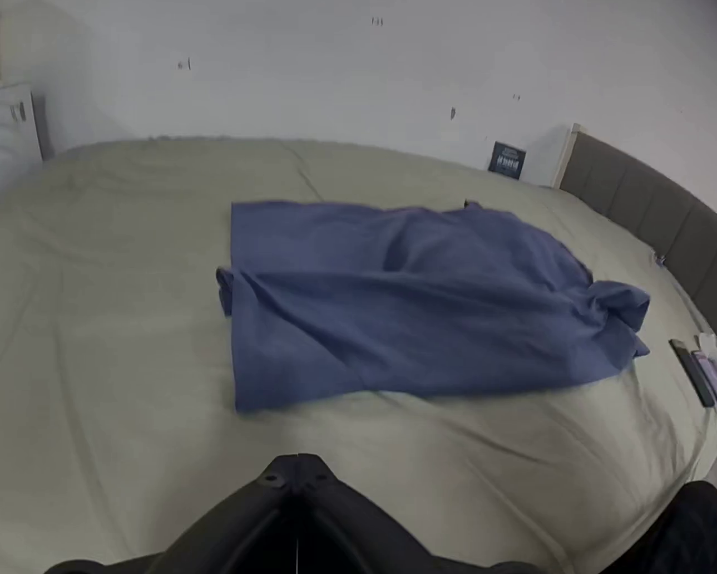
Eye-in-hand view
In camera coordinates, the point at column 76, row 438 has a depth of 13.1 cm.
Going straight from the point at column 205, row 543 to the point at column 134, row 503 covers 13.1 cm.
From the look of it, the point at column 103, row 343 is 19.7 cm from the camera.
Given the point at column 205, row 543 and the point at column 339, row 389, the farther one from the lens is the point at column 339, row 389.
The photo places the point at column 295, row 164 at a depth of 66.7 cm.
